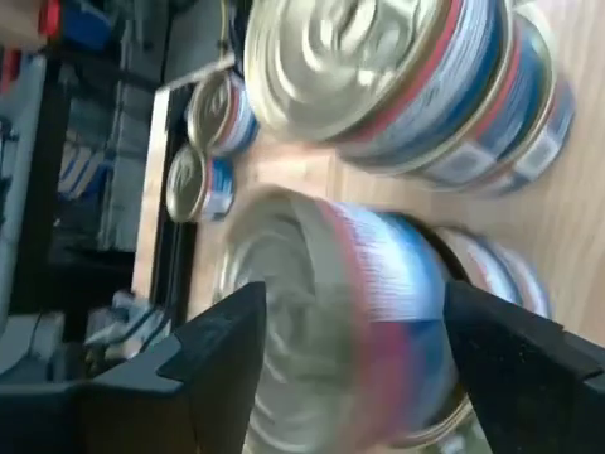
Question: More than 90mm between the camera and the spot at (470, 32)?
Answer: Yes

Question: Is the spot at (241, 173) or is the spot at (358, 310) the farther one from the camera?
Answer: The spot at (241, 173)

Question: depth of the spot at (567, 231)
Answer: 179mm

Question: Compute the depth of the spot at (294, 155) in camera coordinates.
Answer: 392mm

